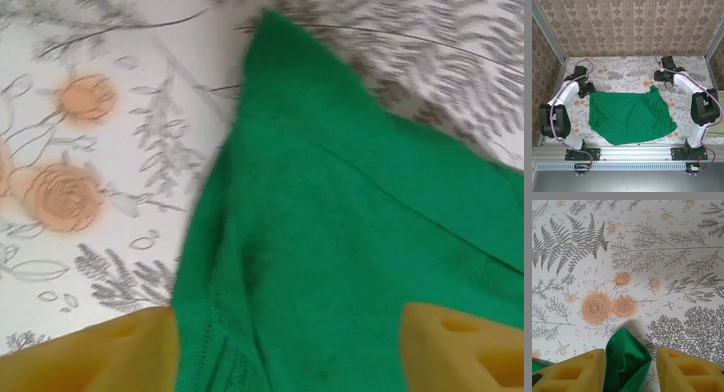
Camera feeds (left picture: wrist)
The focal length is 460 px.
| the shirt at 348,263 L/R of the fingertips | right |
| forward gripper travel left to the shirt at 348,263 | 82 millimetres |
